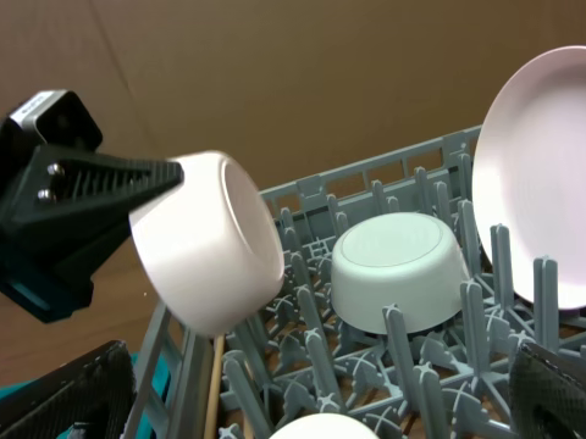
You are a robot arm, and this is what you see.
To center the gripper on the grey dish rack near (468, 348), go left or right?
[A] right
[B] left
A

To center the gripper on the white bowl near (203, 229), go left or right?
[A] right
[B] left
B

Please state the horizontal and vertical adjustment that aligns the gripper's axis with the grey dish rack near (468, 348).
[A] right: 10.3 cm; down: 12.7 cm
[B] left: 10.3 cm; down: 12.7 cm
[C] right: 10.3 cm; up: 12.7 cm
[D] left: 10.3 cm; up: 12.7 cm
A

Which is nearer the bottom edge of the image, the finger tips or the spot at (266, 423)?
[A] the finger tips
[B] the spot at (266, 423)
B

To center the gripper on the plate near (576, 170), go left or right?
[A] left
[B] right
B

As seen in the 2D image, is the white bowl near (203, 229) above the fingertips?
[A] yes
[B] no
A

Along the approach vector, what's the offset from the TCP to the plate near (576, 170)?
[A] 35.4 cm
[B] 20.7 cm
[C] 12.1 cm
B

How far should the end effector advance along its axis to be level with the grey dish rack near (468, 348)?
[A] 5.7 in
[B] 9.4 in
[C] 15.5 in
A

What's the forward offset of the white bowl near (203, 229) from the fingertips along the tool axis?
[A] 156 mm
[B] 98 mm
B

